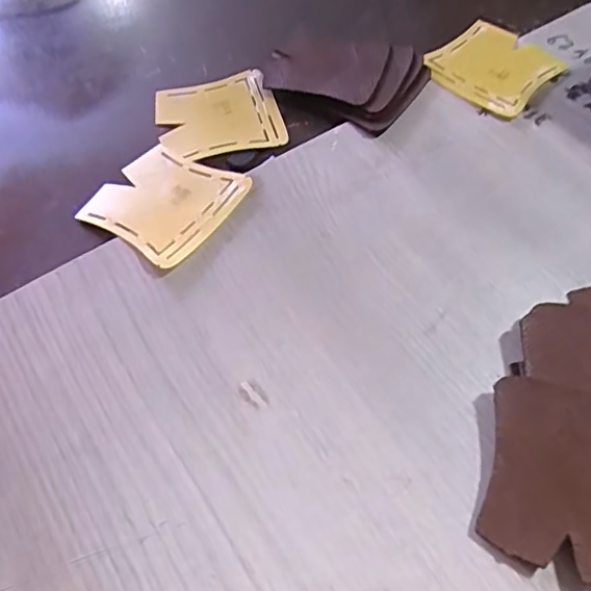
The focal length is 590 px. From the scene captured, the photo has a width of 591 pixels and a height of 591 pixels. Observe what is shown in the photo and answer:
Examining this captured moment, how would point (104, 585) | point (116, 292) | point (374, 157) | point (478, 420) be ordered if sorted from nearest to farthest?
point (104, 585) → point (478, 420) → point (116, 292) → point (374, 157)

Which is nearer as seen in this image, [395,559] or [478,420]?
[395,559]

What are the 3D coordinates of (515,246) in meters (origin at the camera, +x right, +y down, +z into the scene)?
(0.124, -0.028, 0.333)

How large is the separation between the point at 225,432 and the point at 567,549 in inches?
5.99

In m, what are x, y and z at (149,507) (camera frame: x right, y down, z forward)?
(-0.063, 0.091, 0.254)

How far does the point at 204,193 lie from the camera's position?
346 millimetres

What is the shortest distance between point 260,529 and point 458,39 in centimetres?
36.4

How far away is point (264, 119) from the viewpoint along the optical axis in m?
0.387

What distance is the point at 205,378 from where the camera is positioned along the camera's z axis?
28.9cm

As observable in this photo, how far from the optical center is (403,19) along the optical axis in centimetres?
44.8

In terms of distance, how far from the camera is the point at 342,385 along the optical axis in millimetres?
289

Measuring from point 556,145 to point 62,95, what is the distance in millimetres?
329

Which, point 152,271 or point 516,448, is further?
point 152,271

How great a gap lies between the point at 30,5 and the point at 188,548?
1.454 ft

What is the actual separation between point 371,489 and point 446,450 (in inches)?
1.56

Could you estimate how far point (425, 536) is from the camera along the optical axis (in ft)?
0.823

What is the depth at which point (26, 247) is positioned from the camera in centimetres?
33.7

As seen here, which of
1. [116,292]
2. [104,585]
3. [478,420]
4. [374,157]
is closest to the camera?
[104,585]

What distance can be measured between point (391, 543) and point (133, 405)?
133 mm

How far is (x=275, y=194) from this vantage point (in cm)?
34.8

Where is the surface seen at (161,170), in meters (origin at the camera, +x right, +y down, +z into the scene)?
(-0.082, -0.077, 0.363)

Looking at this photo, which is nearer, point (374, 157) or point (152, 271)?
point (152, 271)

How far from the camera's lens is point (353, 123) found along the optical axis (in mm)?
378
